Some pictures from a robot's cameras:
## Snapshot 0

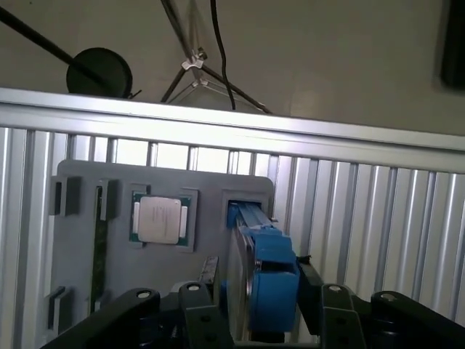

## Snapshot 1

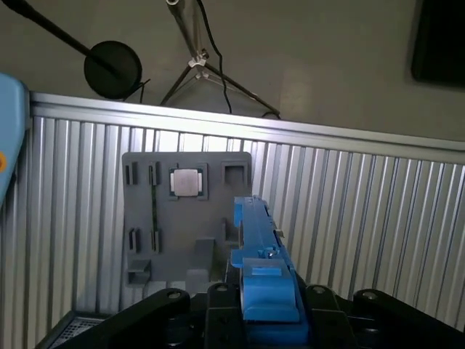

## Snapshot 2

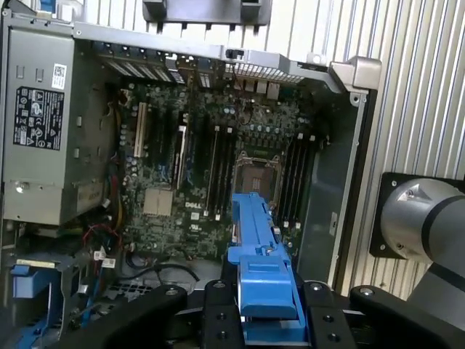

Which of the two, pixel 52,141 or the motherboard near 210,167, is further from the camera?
The motherboard near 210,167.

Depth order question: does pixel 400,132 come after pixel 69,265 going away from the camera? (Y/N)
Y.

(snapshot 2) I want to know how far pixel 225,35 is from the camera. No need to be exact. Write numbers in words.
Four hundred eighty millimetres.

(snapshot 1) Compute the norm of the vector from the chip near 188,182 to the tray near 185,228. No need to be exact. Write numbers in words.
Seventy-six millimetres.

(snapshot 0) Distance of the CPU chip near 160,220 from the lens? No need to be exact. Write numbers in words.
Two hundred sixty millimetres.

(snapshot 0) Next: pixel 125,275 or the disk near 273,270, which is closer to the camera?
The disk near 273,270.

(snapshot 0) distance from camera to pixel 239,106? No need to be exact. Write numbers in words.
One thousand thirty-four millimetres.

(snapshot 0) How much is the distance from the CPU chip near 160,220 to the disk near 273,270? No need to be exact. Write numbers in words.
One hundred fifty-one millimetres.

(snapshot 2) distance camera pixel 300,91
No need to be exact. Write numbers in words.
Four hundred sixty-six millimetres.

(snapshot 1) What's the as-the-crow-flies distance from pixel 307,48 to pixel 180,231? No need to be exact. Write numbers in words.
One thousand ninety millimetres.

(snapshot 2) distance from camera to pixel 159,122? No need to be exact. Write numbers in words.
Four hundred seventy millimetres.

